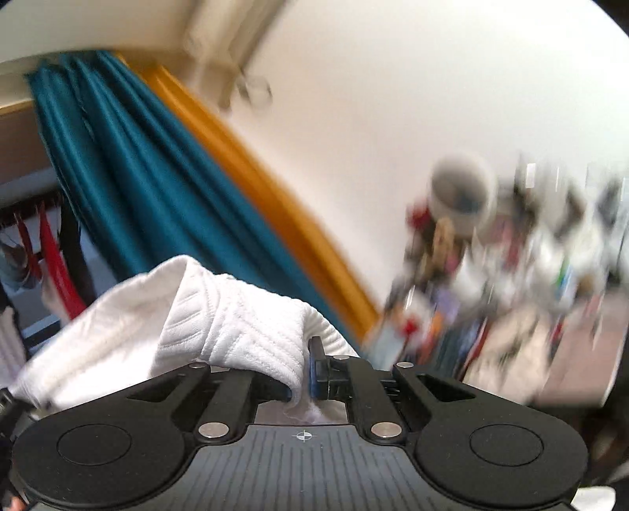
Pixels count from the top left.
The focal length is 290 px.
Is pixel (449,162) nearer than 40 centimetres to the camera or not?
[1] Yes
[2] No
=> 2
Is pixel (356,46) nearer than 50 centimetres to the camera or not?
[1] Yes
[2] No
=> 2
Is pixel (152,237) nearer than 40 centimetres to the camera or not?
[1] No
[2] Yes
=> 1
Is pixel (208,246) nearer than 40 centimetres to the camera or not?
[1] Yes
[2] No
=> 2
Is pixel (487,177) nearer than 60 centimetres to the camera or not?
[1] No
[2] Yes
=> 1
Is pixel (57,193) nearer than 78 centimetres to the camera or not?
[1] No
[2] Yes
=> 1
